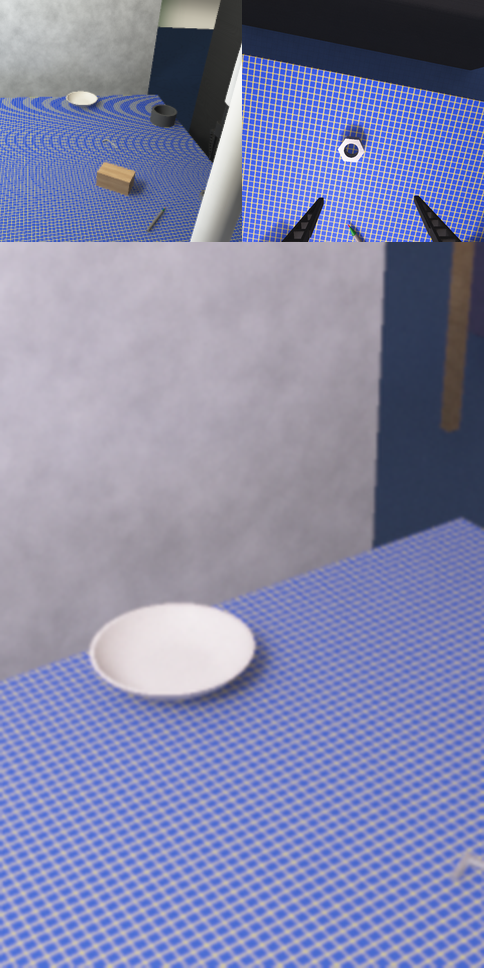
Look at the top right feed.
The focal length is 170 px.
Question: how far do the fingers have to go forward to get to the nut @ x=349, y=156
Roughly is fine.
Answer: 4 in more.

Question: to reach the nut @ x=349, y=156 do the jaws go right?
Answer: No

